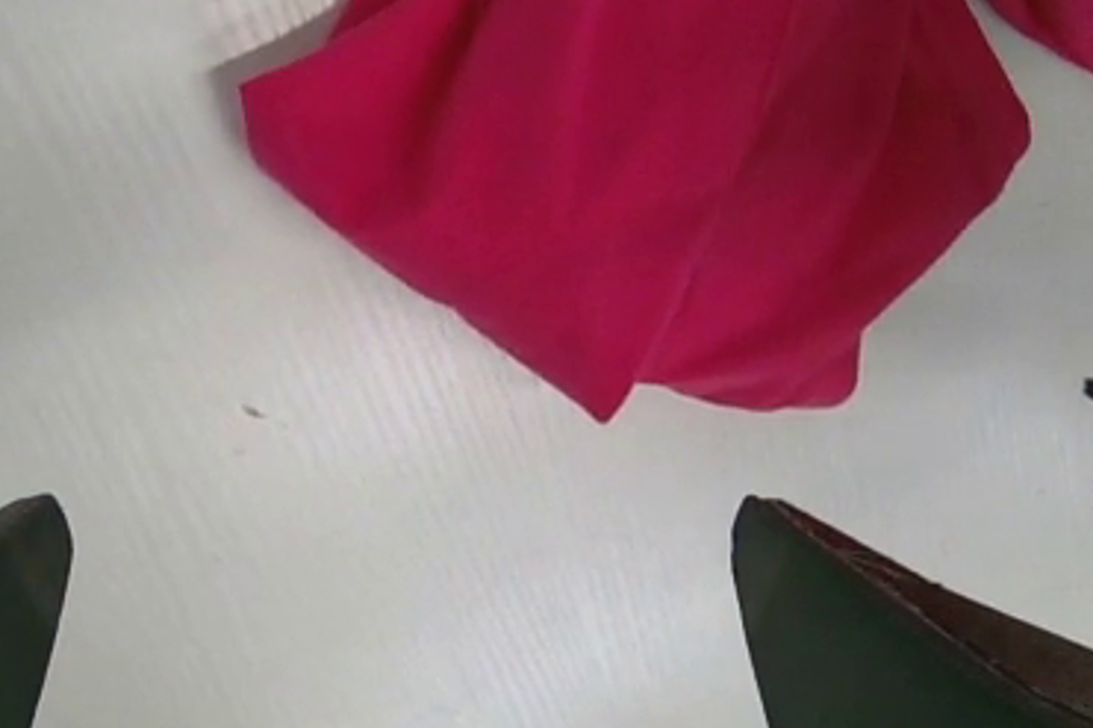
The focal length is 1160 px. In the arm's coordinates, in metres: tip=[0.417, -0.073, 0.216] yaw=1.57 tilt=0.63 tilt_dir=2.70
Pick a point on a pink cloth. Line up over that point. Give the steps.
Pink cloth: at (658, 98)
Going straight down, the gripper lands at: (196, 236)
Error right in the picture ≈ 0.113 m
Error up in the picture ≈ 0.040 m
Picture right, in the arm's axes = (cos(yaw), sin(yaw)) = (cos(1.57), sin(1.57)) = (0.001, 1.000)
Picture up, in the arm's axes = (-sin(yaw), cos(yaw)) = (-1.000, 0.001)
Move = error right × picture right + error up × picture up = 0.113 × (0.001, 1.000) + 0.040 × (-1.000, 0.001) = (-0.040, 0.113) m
New position = tip + move = (0.417, -0.073) + (-0.040, 0.113) = (0.377, 0.040) m
Length of the move = √((-0.040)² + 0.113²) = 0.120 m
Lined up before moving (within 0.02 m)? 0.120 ≥ 0.02, so no
